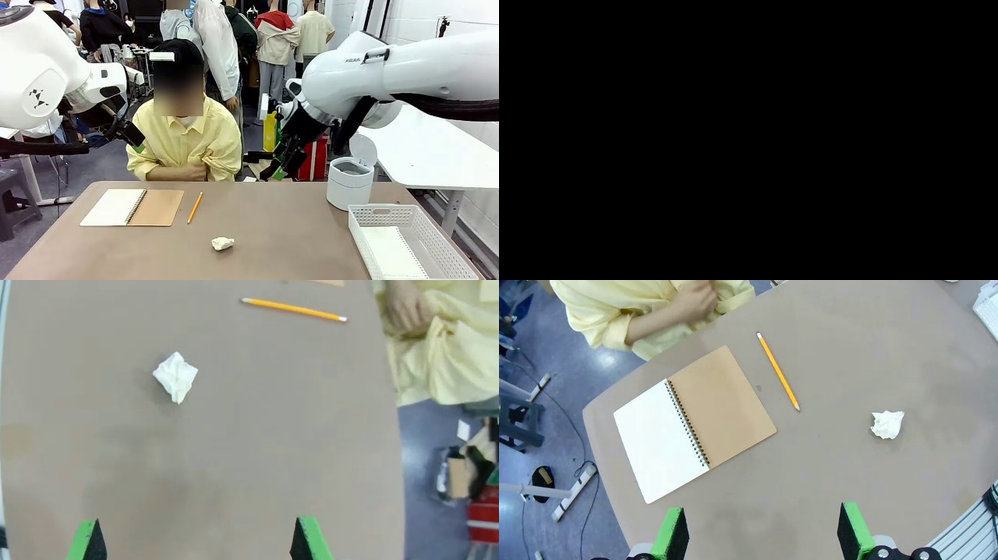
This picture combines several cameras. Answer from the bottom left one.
How far should the jaws open to grab the paper ball located at (176, 376)? No need to be exact.
Answer:
48 mm
depth from camera for the paper ball located at (176, 376)
No need to be exact.
Answer:
407 mm
